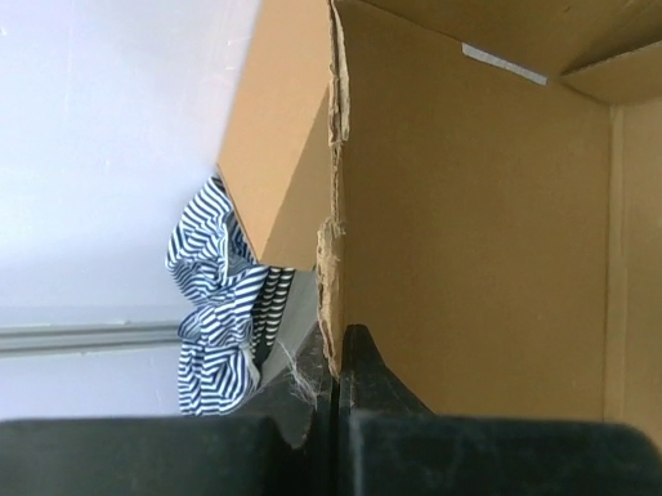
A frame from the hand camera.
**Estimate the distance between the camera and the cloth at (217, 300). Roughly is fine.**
603 millimetres

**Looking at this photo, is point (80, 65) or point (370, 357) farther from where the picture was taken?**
Point (80, 65)

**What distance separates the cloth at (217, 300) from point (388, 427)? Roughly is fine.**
587 millimetres

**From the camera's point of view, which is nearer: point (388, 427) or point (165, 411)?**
Point (388, 427)

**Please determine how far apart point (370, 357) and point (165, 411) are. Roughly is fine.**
679 millimetres

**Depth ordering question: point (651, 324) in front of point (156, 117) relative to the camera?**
Yes

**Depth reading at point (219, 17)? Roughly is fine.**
525 millimetres

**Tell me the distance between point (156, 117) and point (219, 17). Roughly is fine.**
130 millimetres

